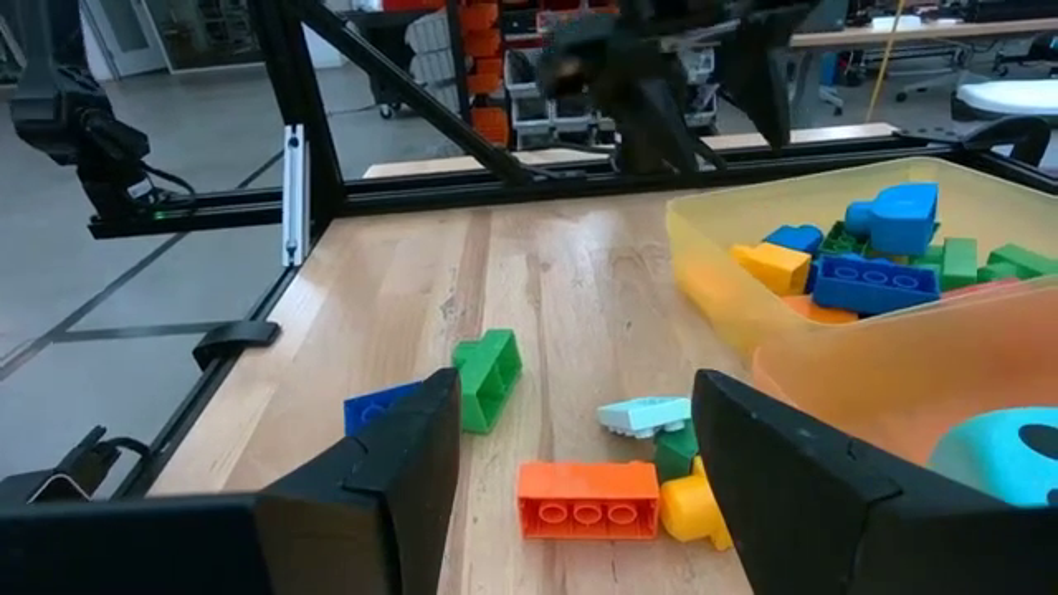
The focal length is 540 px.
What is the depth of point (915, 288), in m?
0.315
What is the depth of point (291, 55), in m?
0.515
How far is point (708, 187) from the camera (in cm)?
60.3
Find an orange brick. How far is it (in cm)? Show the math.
Pixel: (589, 498)
Edges: (518, 500), (658, 500)
Apparent span = 658 − 518 = 140 px
Physical span ≈ 6.3 cm
Depth = focal length × physical span / apparent span = 540 × 6.3 / 140 = 24.3 cm
